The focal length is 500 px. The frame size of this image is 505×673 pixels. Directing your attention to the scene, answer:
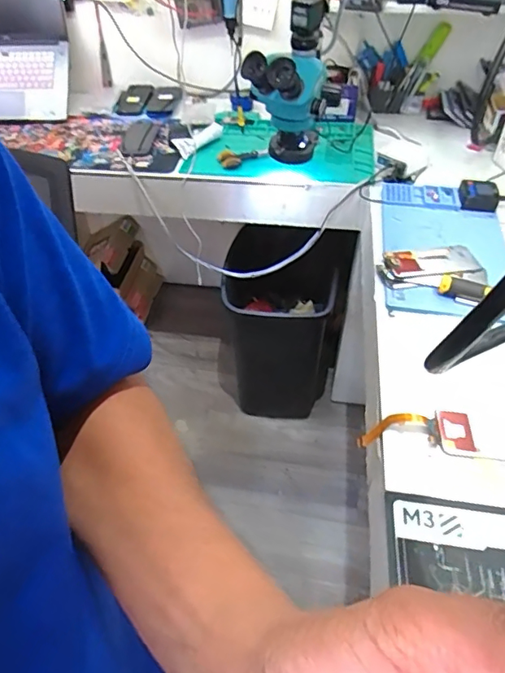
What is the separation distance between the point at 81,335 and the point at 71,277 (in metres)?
0.034

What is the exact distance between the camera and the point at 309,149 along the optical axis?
39.32 inches

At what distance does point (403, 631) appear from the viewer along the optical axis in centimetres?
15.0

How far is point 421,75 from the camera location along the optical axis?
1.225 meters

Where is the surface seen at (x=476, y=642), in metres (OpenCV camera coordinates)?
(0.057, 0.078, 0.135)

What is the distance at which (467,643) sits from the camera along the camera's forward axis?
137mm

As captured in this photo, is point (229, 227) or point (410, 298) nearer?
point (410, 298)

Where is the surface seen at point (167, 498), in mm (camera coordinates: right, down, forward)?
(-44, 82, 256)

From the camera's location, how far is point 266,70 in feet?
2.575

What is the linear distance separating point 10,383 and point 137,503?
9.7cm

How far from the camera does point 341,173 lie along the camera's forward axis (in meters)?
1.119

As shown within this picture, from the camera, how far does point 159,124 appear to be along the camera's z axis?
1.247 meters

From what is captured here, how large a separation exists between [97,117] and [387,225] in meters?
0.804

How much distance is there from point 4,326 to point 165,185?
985 millimetres

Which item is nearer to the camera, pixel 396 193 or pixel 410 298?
pixel 410 298

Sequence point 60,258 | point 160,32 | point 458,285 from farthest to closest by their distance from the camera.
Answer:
point 160,32 → point 458,285 → point 60,258

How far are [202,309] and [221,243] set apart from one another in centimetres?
27.6

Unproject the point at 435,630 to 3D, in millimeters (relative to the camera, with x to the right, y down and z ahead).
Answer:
(51, 81, 145)

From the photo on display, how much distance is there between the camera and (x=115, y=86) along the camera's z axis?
4.458ft

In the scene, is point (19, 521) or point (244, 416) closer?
point (19, 521)

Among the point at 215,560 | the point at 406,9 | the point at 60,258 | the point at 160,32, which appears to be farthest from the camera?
the point at 160,32

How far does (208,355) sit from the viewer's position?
1750 mm

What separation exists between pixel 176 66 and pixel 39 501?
1324mm
